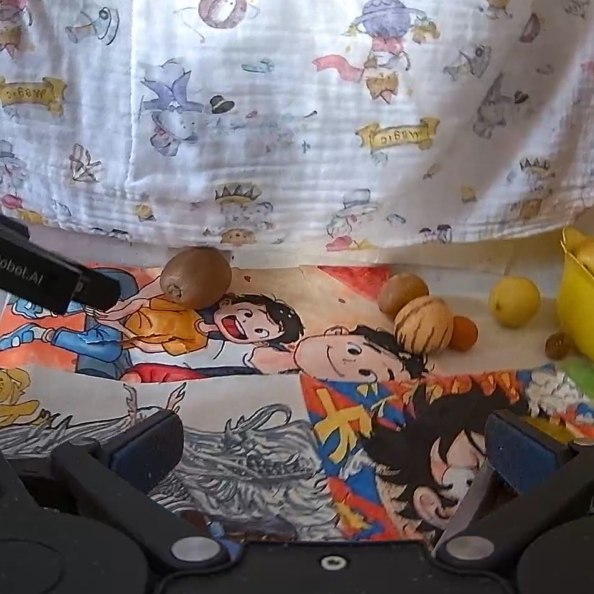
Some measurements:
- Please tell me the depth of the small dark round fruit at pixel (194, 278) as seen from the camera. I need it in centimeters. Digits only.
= 38.0
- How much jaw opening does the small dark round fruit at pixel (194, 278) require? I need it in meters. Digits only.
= 0.056
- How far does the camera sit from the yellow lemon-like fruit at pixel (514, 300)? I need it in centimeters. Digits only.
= 46.4
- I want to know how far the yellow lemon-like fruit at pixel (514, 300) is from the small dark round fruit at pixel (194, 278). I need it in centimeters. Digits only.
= 31.6
